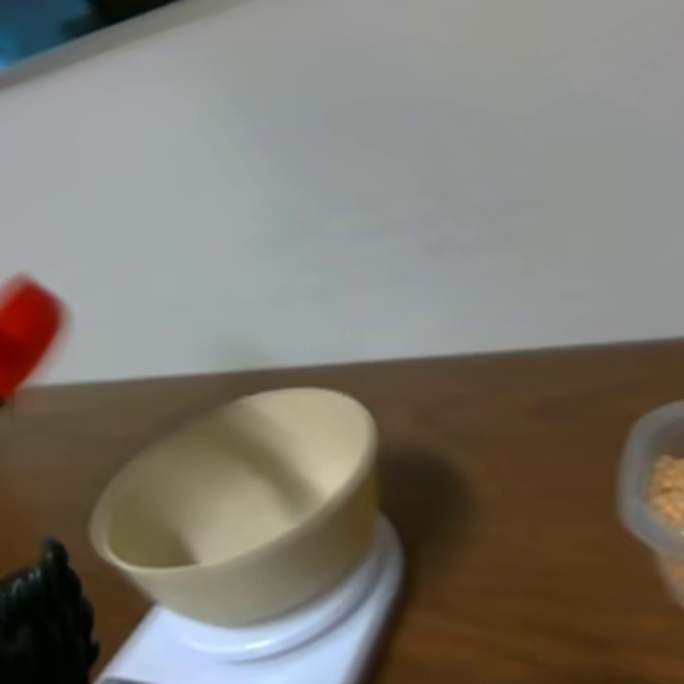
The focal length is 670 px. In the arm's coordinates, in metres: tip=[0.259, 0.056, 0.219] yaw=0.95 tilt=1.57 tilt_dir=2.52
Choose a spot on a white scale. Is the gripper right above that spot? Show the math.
White scale: pixel (198, 682)
Where the gripper would land: below the image
Error right in the image ≈ -0.165 m
Error up in the image ≈ 0.183 m
Image right, in the arm's axes = (cos(yaw), sin(yaw)) = (cos(0.95), sin(0.95)) = (0.582, 0.813)
Image up, in the arm's axes = (-sin(yaw), cos(yaw)) = (-0.813, 0.582)
Move = error right · image right + error up · image up = -0.165 · (0.582, 0.813) + 0.183 · (-0.813, 0.582) = (-0.245, -0.028) m
New position = tip + move = (0.259, 0.056) + (-0.245, -0.028) = (0.014, 0.028) m
Length of the move = √((-0.245)² + (-0.028)²) = 0.247 m
Lined up (within 0.02 m)? 0.247 ≥ 0.02, so no
